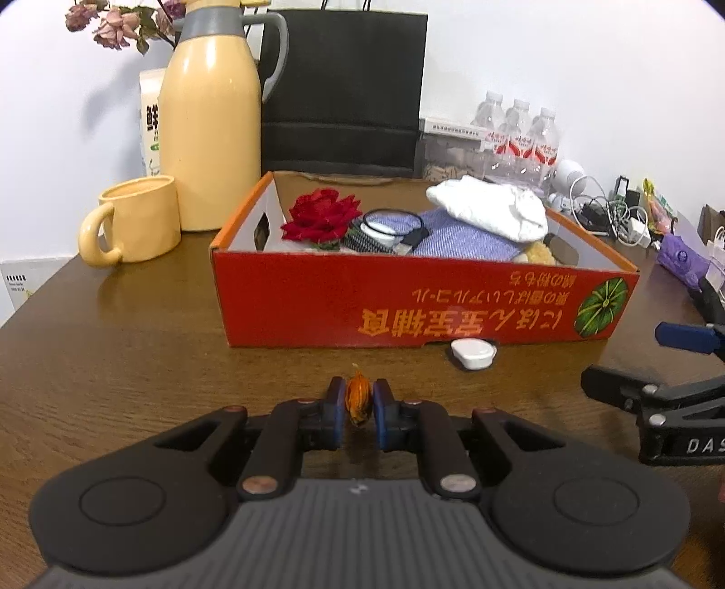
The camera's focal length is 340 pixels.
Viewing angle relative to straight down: 59°
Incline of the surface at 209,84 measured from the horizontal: 79°
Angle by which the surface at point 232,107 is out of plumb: 0°
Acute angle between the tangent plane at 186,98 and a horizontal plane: 85°
